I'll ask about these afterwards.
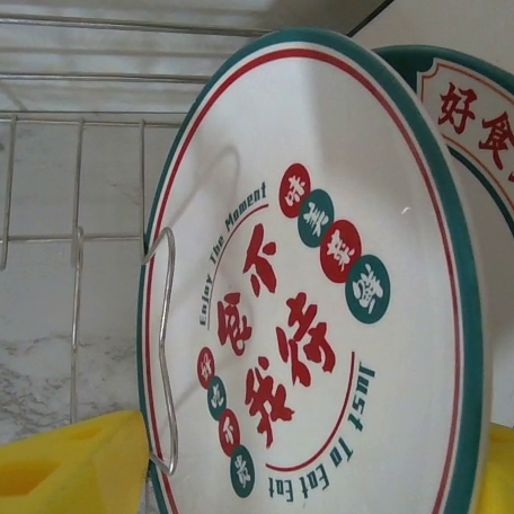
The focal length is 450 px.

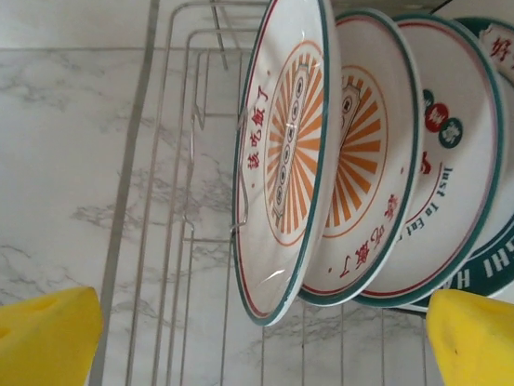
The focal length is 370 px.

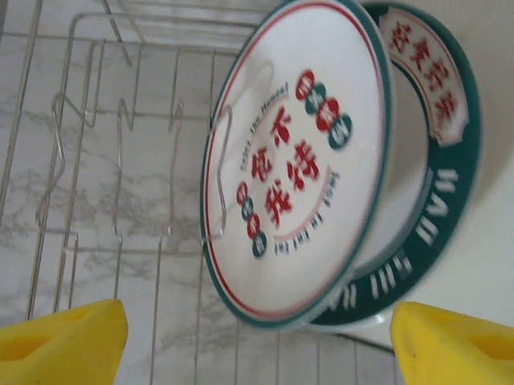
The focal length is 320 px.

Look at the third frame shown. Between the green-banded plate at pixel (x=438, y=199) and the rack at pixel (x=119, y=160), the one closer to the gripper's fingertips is the green-banded plate.
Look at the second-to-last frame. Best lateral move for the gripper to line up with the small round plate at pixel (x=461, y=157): right.
